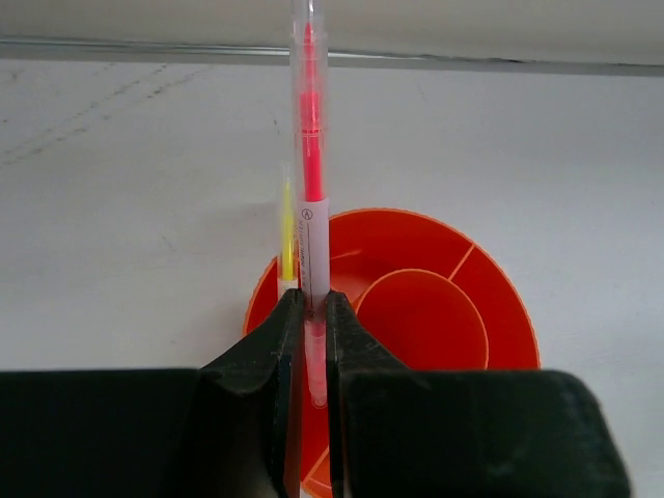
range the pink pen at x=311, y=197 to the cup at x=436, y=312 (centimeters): 9.7
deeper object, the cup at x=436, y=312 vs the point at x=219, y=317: point at x=219, y=317
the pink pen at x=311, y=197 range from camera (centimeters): 12.6
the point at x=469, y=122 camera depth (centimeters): 38.5
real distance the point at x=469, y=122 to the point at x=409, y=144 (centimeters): 7.3
